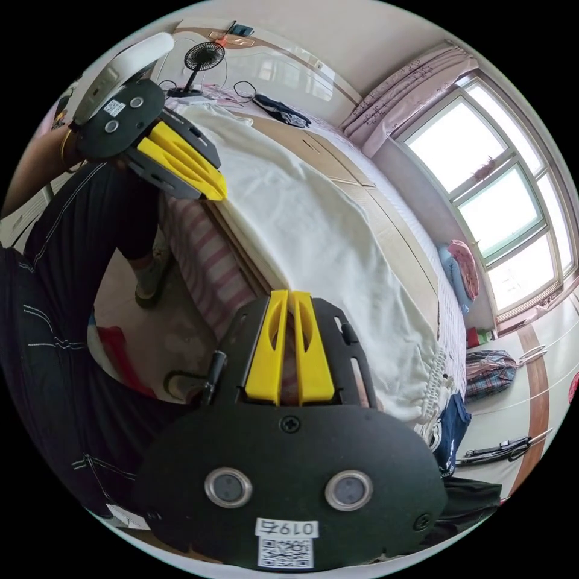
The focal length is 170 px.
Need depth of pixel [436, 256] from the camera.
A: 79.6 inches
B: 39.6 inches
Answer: A
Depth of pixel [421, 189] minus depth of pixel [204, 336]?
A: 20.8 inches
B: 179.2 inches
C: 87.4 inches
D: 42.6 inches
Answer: D
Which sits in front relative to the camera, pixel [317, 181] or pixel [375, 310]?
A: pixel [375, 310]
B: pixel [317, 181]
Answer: A
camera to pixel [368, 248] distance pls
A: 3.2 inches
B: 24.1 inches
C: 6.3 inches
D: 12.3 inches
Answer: B
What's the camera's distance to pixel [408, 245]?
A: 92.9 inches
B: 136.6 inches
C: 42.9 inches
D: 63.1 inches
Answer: C
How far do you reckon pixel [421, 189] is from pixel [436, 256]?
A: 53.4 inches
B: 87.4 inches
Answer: A
